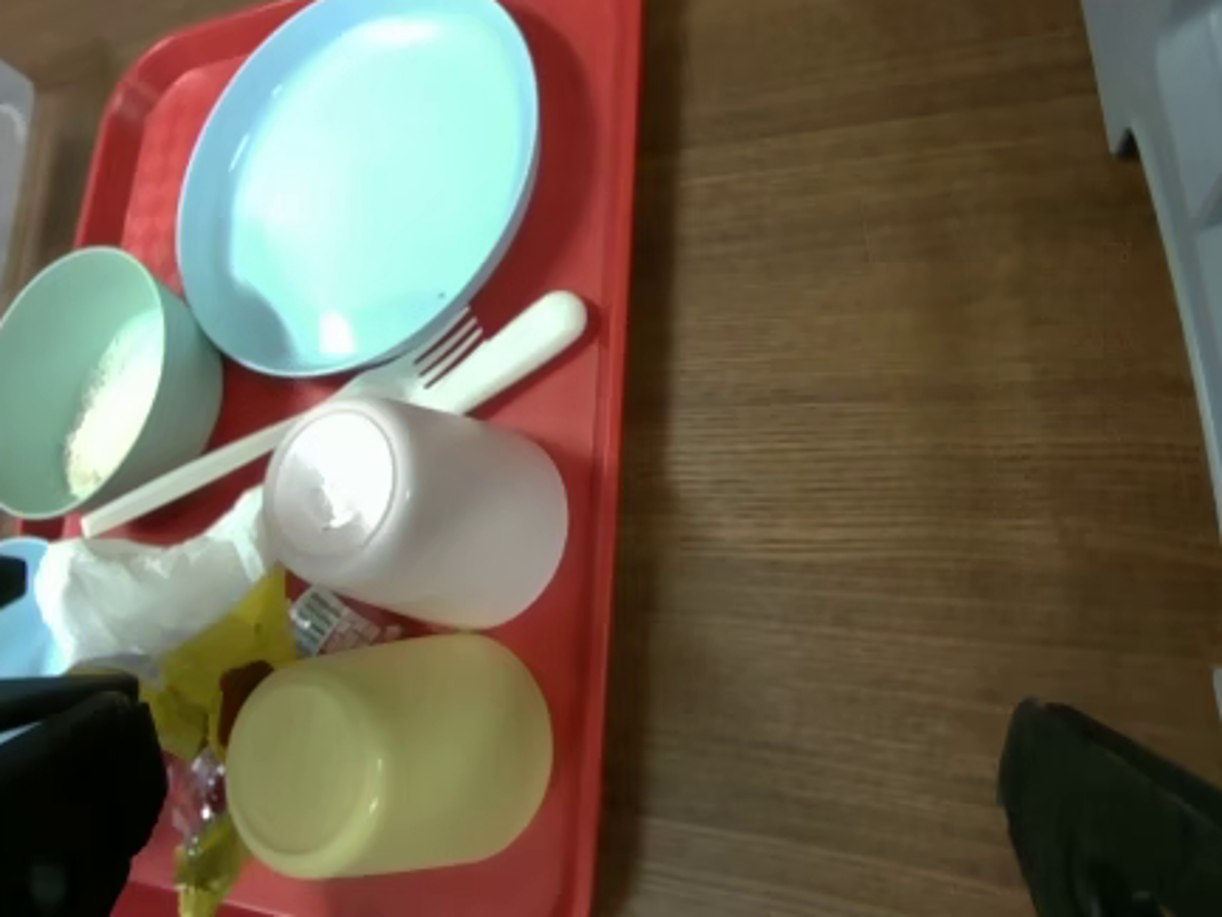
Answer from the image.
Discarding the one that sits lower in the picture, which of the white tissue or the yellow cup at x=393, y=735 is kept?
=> The white tissue.
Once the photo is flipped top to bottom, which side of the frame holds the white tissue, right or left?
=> Left.
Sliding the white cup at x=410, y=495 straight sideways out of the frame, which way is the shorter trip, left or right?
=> Left.
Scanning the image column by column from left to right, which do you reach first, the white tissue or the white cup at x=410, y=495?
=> The white tissue.
